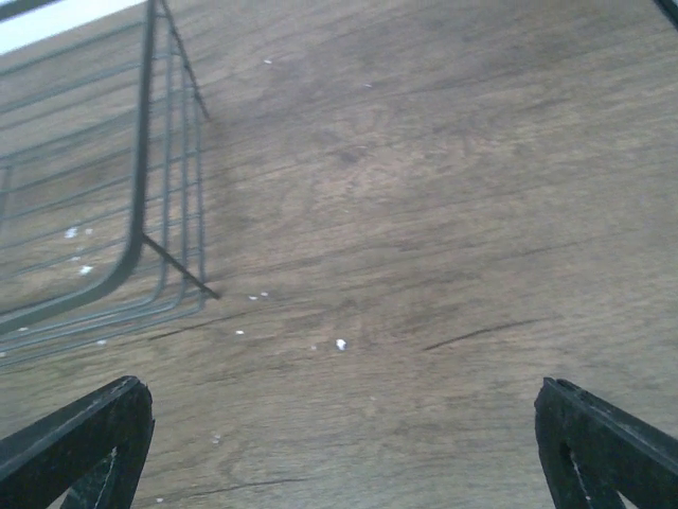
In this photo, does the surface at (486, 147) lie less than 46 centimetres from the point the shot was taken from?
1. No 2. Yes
2
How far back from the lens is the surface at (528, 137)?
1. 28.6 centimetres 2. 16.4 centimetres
1
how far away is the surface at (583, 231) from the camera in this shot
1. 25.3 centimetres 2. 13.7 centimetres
1
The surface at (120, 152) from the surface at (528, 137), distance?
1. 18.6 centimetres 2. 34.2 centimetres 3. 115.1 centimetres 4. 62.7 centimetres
2
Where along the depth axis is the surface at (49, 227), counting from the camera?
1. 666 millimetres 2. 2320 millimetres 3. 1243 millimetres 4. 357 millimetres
4
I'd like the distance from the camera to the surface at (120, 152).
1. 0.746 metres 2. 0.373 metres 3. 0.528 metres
2
